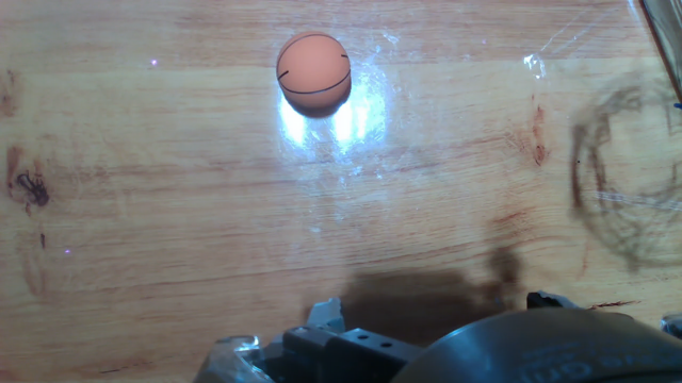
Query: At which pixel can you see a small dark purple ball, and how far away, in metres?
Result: I don't see the small dark purple ball anywhere in the frame.
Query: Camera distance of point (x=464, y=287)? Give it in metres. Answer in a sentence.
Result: Along the camera's viewing axis, point (x=464, y=287) is 0.428 metres out.
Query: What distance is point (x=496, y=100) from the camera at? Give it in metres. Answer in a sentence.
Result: Looking through the camera, point (x=496, y=100) is about 0.423 metres away.
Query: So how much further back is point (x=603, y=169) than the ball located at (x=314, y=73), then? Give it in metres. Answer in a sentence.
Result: Along the optical axis, point (x=603, y=169) is offset behind the ball located at (x=314, y=73) by 0.057 metres.
